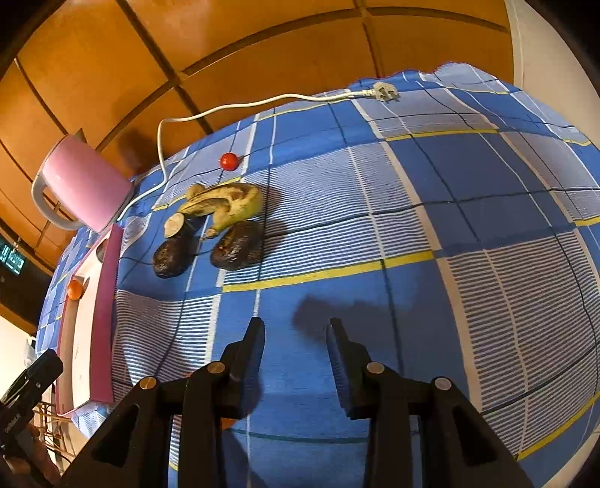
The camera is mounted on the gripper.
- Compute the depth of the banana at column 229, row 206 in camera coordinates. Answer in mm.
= 210
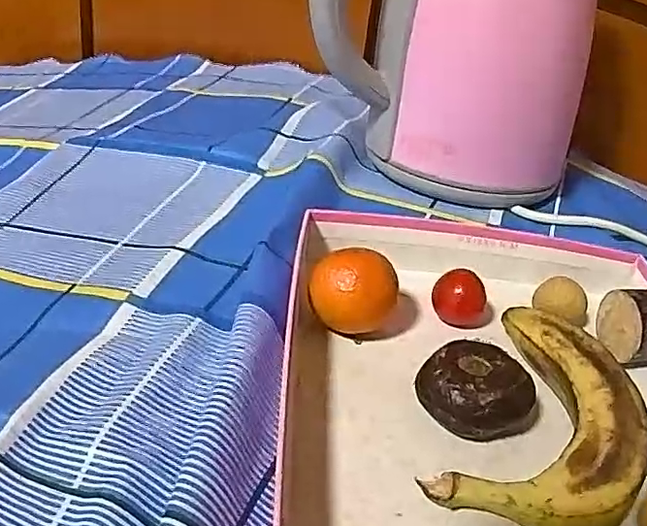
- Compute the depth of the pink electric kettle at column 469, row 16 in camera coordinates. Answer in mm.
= 328
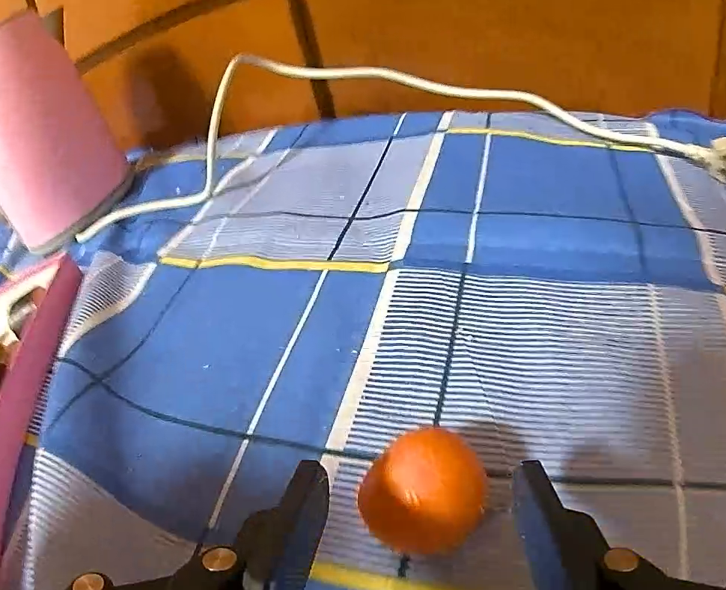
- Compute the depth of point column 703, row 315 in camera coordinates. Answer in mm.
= 174
